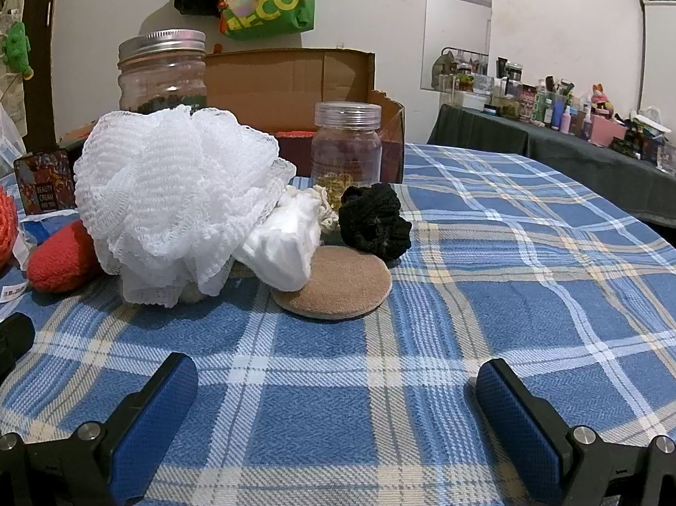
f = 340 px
> Tell me how wide the black pompom at pixel (373, 227) is.
3.4 cm.
> The black pompom at pixel (373, 227) and the smaller jar at pixel (345, 145): which one is nearer to the camera?
The black pompom.
> Please tell me the depth of the cardboard box at pixel (272, 90) as seen from the camera.
48.1 cm.
> Based on this photo, what's the distance between the black pompom at pixel (373, 227) and the cardboard box at pixel (272, 90)?
42.4 cm.
